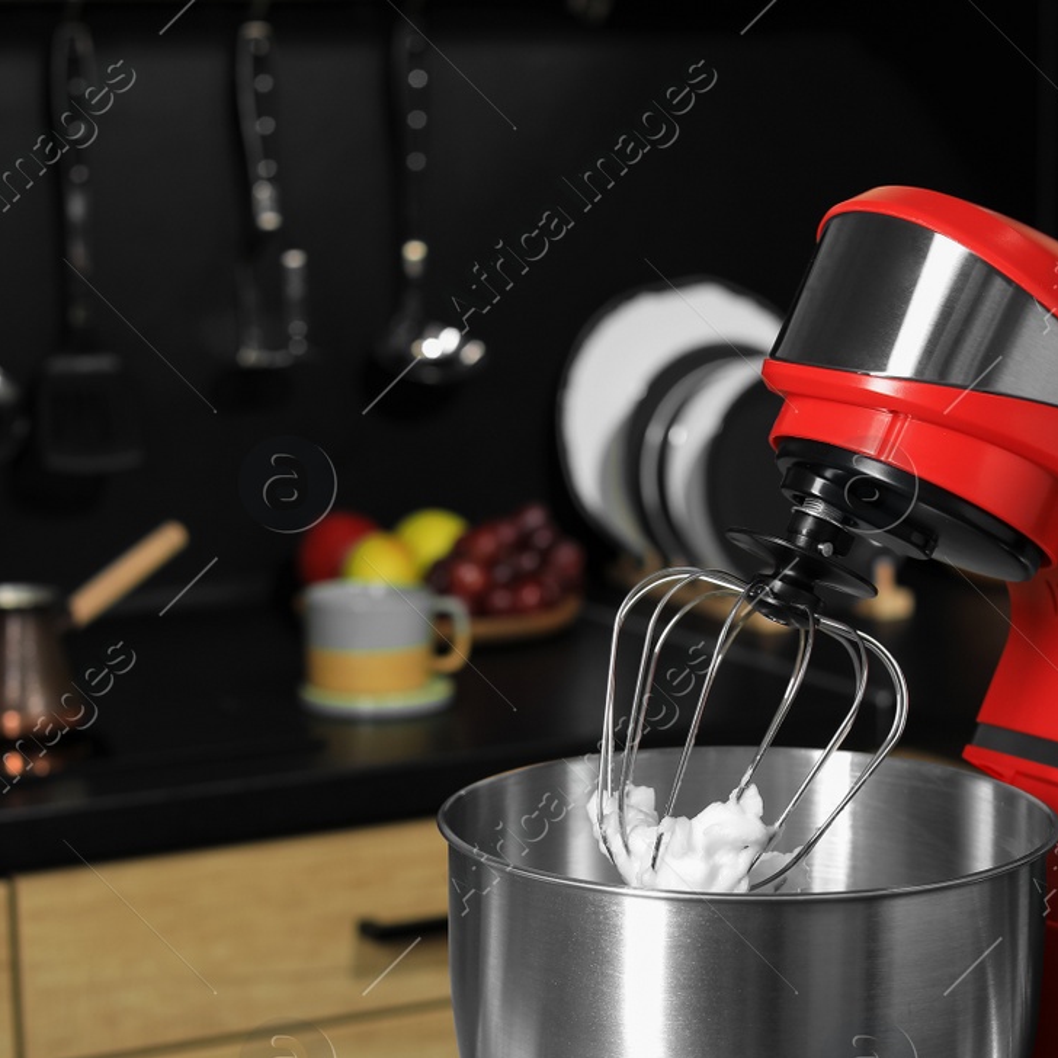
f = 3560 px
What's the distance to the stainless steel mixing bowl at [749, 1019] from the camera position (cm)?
121.0 cm.
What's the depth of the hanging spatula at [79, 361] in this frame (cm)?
265.1 cm.
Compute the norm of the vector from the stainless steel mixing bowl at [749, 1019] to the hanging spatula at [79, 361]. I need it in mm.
1554 mm.
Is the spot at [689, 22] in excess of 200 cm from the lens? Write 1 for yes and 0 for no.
1
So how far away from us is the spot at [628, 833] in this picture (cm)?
133.4 cm.
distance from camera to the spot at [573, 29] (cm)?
281.4 cm.
